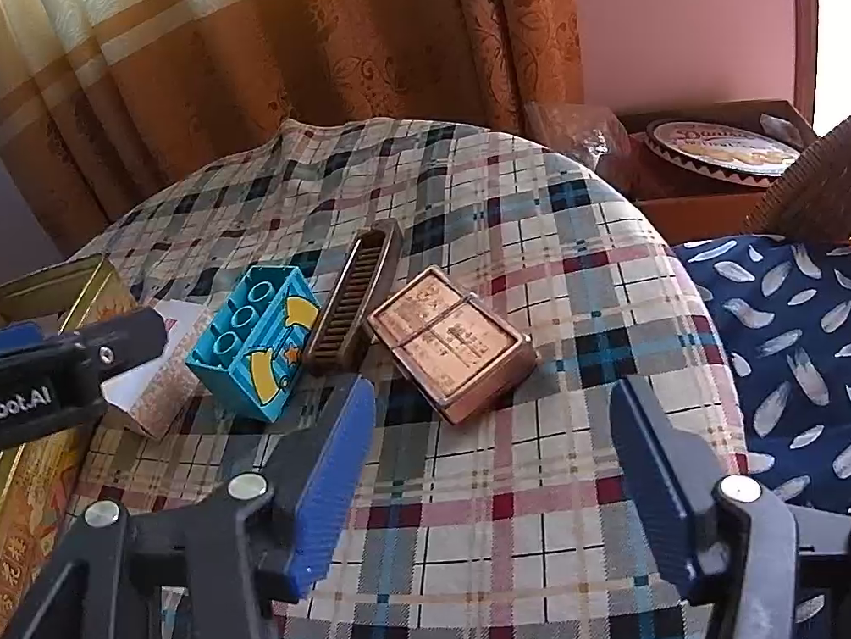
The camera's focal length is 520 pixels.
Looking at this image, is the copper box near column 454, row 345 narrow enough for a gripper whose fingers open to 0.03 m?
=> No.
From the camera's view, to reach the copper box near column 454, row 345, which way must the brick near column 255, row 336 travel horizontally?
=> right
